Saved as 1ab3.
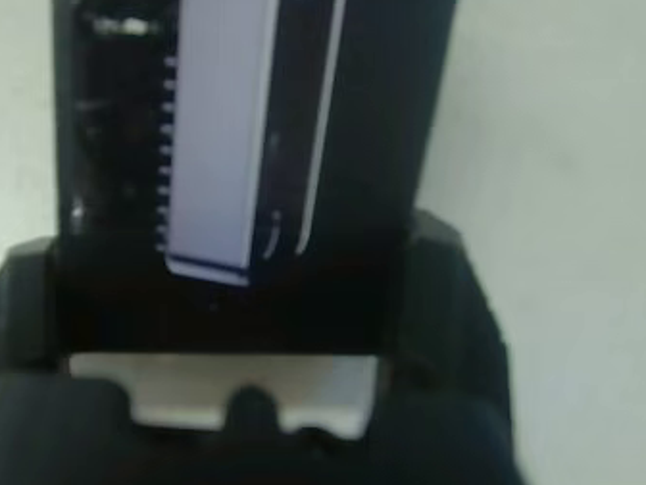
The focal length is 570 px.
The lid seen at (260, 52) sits 0.090 m from the camera.
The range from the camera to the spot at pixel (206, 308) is 0.092 m.
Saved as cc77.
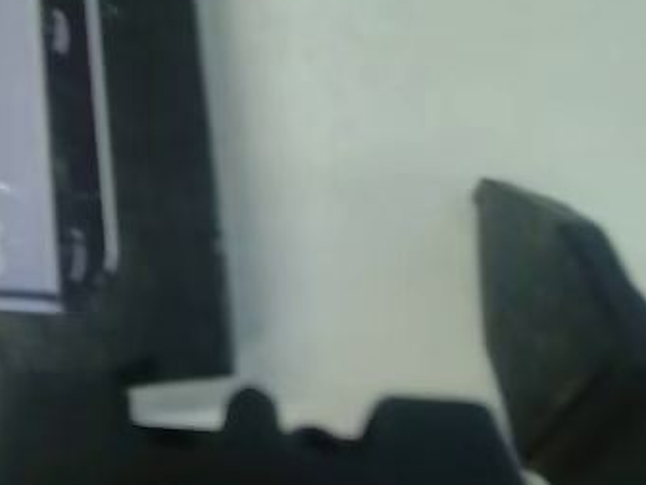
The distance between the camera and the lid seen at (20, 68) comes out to 0.094 m.
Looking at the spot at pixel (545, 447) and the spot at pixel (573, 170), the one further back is the spot at pixel (573, 170).
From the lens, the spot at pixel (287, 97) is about 0.131 m away.
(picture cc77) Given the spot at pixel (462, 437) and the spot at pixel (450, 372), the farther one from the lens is the spot at pixel (450, 372).
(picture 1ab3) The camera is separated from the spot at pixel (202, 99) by 0.088 m.
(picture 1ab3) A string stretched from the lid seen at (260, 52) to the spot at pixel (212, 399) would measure 0.071 m.
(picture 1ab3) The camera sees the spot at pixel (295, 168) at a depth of 0.093 m.
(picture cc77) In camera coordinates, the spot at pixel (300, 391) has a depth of 0.122 m.
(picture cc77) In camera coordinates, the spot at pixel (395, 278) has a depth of 0.126 m.
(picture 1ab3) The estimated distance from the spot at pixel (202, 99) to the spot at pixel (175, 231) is 0.021 m.
